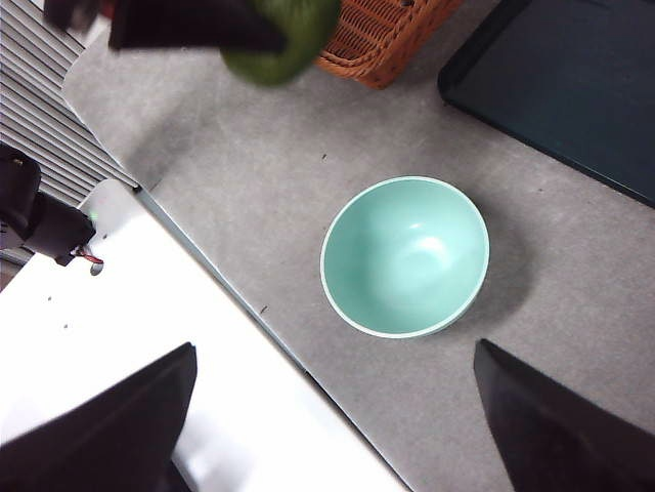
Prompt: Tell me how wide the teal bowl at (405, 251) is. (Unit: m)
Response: 0.117

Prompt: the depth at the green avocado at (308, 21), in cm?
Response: 21.8

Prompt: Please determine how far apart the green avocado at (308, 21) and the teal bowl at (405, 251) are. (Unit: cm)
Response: 20.3

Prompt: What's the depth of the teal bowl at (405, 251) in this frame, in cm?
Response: 37.4

